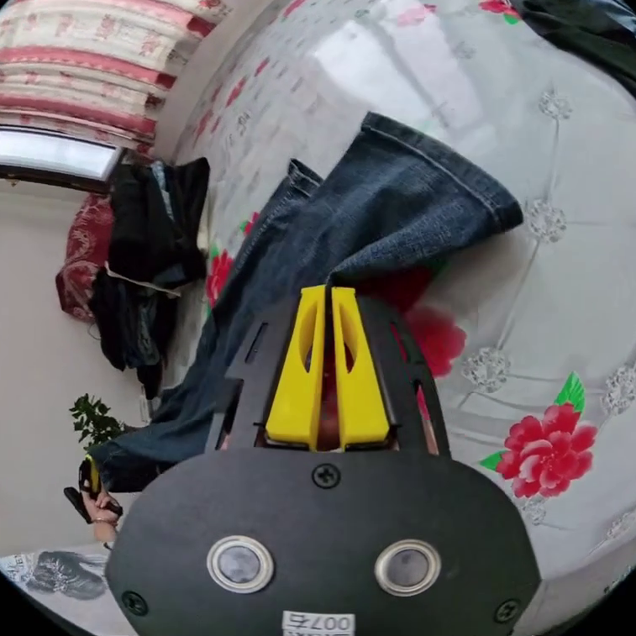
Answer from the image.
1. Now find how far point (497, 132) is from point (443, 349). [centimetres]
18.5 centimetres
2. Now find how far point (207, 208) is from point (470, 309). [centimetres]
63.6 centimetres
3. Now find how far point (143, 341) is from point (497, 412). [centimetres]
86.8 centimetres
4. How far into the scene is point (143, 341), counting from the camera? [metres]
0.649 metres
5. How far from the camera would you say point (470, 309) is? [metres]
0.148 metres
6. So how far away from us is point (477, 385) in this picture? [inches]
5.6 inches
